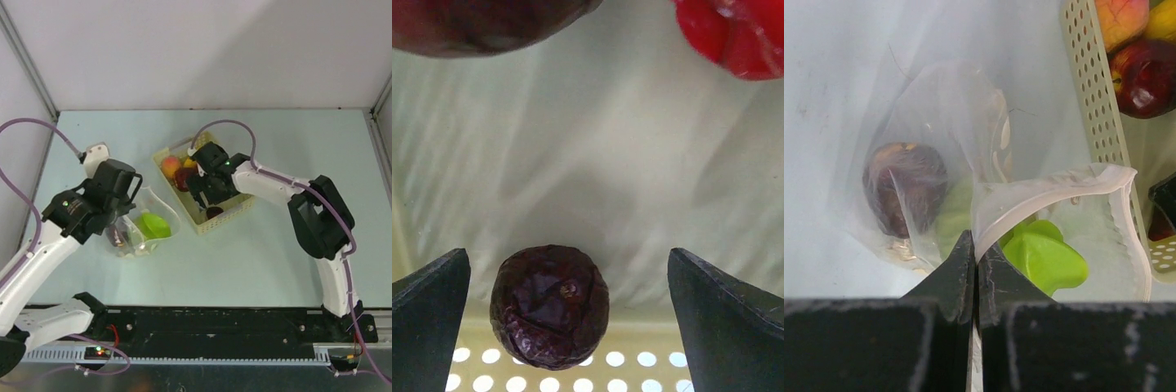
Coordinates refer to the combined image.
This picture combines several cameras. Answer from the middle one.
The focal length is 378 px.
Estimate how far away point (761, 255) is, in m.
0.173
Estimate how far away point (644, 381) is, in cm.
16.5
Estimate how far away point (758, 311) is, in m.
0.083
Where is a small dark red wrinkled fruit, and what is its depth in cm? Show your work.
Location: (549, 306)
Endpoints: (549, 245), (549, 369)
Size in the image = 369 - 245 = 124 px
Actual size ≈ 4.9 cm
Depth = focal length · actual size / size in the image = 378 · 4.9 / 124 = 14.9 cm
